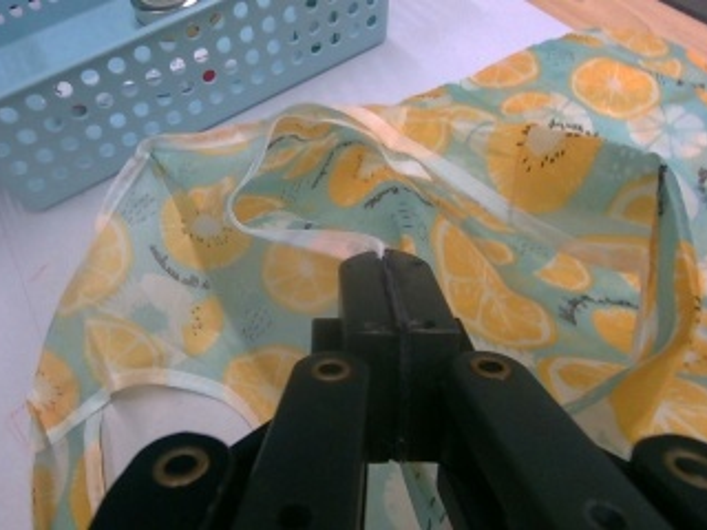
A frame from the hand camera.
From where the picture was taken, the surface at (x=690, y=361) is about 8.6 inches away.
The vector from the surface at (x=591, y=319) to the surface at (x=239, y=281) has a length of 6.7 inches.
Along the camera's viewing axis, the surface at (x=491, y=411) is 2.5 inches out.
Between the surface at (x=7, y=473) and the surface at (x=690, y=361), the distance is 12.4 inches.
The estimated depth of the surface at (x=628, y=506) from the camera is 1.9 inches.
